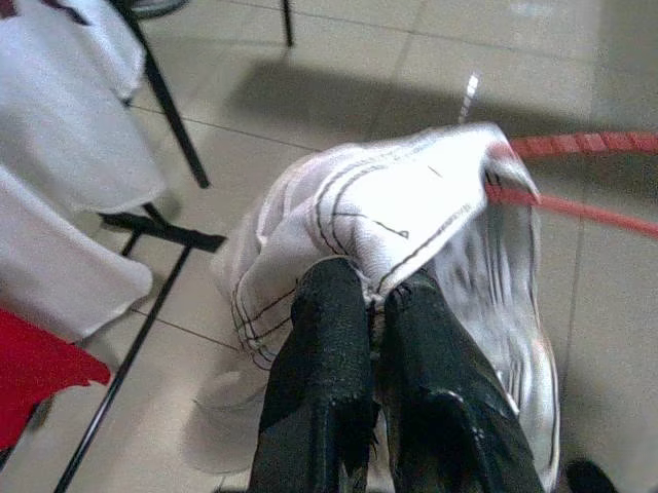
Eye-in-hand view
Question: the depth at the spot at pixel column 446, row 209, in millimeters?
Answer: 95 millimeters

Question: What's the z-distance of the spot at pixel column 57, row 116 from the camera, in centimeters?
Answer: 53.4 centimeters

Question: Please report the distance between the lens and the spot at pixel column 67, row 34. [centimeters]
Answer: 48.7 centimeters

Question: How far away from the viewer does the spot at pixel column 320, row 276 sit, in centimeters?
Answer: 7.9 centimeters

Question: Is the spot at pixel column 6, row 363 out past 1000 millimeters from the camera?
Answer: no

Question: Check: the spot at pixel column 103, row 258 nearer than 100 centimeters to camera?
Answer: yes

